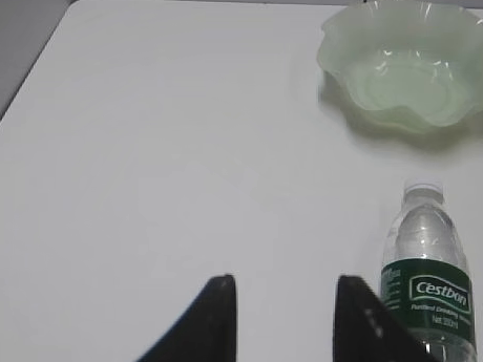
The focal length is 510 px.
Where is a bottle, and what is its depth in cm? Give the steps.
Pixel: (425, 283)
Endpoints: (381, 288), (470, 279)
Span in pixels = √((470 - 381)² + (288 - 279)²) = 89 px
Physical span ≈ 5.9 cm
Depth = focal length · physical span / span in pixels = 510 · 5.9 / 89 = 33.8 cm
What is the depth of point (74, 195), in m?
0.459
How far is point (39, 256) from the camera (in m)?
0.415
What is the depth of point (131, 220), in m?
0.440
